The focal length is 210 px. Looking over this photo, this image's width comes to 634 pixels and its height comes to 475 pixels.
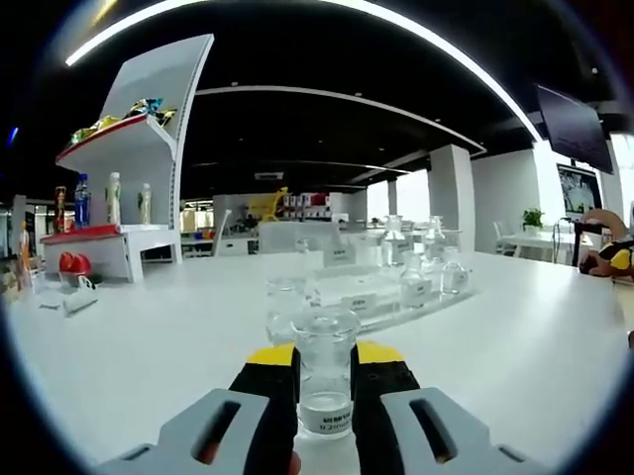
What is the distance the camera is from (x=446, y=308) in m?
0.302

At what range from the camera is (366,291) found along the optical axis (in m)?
0.274

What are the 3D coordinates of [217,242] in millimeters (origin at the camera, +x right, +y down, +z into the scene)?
(-734, 12, 1320)

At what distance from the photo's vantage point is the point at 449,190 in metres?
3.659

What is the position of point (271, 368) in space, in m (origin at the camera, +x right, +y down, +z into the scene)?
(-0.022, 0.055, 0.077)

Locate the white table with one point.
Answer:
(149,346)

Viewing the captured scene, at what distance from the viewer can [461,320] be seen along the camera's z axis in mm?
251

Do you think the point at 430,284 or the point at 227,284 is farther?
the point at 227,284

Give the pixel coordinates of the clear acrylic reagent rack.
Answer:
(381, 297)

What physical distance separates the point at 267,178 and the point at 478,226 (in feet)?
17.709

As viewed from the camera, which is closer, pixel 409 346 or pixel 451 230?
pixel 409 346

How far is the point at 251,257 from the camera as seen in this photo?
36.09 inches

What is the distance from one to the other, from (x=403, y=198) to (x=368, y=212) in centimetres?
103.3

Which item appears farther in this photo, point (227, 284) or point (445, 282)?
point (227, 284)

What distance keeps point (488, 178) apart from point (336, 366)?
18.186 feet

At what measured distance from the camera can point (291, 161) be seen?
4803 mm

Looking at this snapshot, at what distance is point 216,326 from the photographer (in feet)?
0.863

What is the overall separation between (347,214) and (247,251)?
11.402 feet

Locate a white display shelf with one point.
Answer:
(129, 178)

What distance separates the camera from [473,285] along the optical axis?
39.8 centimetres

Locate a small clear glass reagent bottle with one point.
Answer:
(325, 368)
